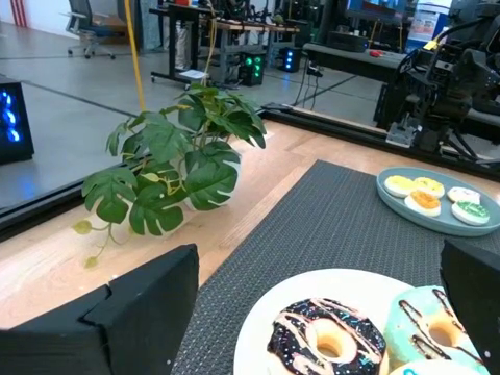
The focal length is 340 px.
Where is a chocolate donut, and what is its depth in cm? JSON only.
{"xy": [326, 342], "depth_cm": 22.8}
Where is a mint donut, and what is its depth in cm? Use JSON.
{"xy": [425, 333], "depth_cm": 23.9}
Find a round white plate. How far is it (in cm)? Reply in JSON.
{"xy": [363, 290], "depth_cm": 29.1}
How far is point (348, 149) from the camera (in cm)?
69.0
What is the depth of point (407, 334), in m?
0.24
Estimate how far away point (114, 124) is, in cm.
284.9
